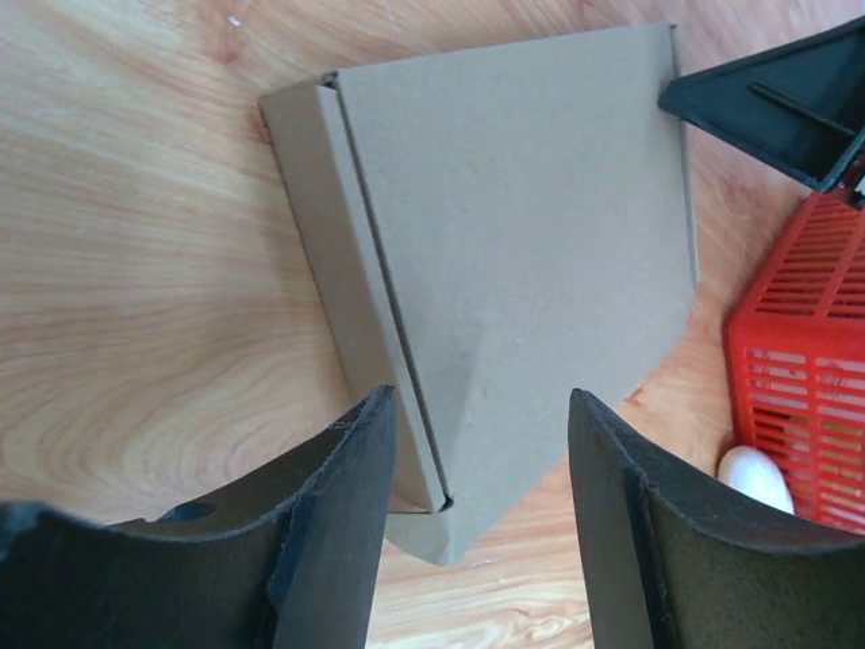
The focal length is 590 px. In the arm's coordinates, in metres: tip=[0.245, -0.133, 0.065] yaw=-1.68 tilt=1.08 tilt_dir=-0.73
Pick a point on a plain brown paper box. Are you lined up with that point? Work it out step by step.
Plain brown paper box: pixel (481, 162)
Going straight down, the gripper lands at: (381, 377)
Gap right in the picture: about 0.028 m
Gap up in the picture: about 0.065 m
Picture right, in the arm's axes = (cos(yaw), sin(yaw)) = (cos(-1.68), sin(-1.68)) = (-0.109, -0.994)
Picture up, in the arm's axes = (-sin(yaw), cos(yaw)) = (0.994, -0.109)
Move = gap right * picture right + gap up * picture up = 0.028 * (-0.109, -0.994) + 0.065 * (0.994, -0.109) = (0.062, -0.035) m
New position = tip + move = (0.245, -0.133) + (0.062, -0.035) = (0.307, -0.168) m
Length of the move = sqrt(0.062^2 + (-0.035)^2) = 0.071 m
Lined up (within 0.02 m)? 0.071 >= 0.02, so no
